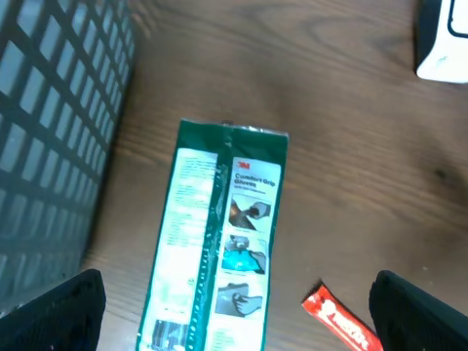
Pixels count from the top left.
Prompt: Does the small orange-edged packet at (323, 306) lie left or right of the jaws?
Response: right

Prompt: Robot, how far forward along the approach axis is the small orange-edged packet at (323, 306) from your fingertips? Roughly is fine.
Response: 0.19 m

